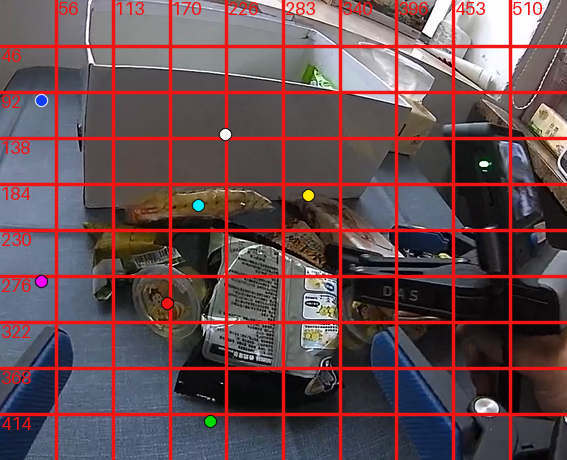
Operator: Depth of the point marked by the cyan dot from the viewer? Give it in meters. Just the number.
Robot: 0.220
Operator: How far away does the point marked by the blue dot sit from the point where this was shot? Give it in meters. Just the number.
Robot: 0.326
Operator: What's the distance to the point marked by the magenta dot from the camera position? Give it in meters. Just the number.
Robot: 0.197
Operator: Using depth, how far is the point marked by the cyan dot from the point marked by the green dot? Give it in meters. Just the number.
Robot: 0.131
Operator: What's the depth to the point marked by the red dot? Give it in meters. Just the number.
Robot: 0.205
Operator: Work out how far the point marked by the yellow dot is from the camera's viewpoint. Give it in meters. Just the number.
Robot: 0.358
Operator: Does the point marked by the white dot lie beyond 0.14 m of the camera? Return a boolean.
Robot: true
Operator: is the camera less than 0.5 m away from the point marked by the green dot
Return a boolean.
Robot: true
